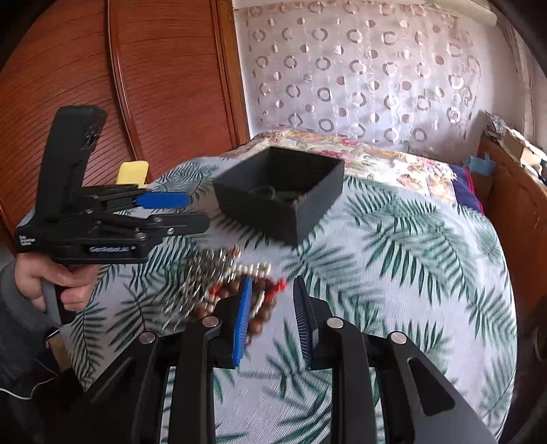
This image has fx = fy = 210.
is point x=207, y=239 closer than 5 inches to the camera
no
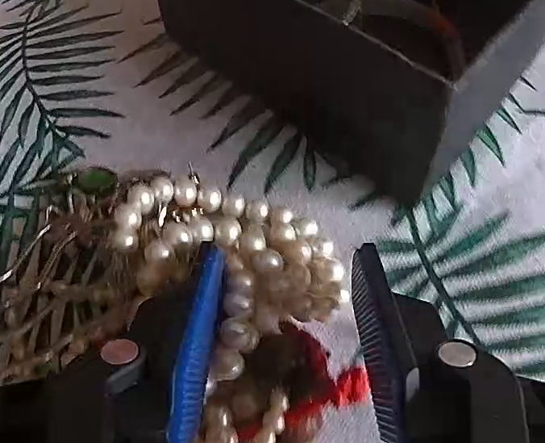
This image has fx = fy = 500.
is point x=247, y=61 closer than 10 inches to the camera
yes
